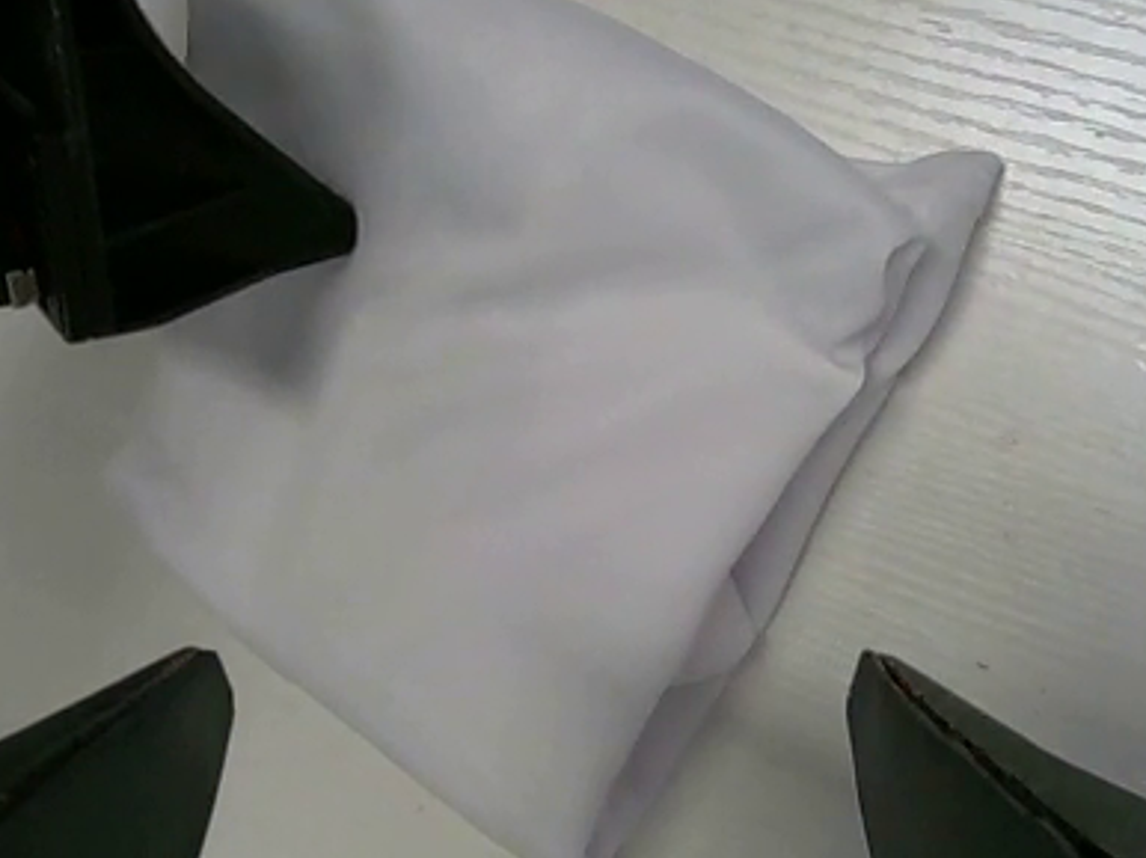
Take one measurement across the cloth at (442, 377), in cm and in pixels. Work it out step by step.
True size ≈ 18.8 cm
Opposite edges: (303, 687), (605, 19)
Apparent size = √((605 - 303)² + (687 - 19)²) = 733 px
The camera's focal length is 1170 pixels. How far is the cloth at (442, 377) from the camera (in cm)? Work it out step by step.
Depth = focal length · true size / apparent size = 1170 · 18.8 / 733 = 30.0 cm
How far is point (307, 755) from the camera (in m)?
0.375
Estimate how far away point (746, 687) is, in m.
0.299
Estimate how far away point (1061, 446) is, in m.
0.256
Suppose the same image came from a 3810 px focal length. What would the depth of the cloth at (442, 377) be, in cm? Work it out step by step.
Depth = focal length · true size / apparent size = 3810 · 18.8 / 733 = 97.7 cm
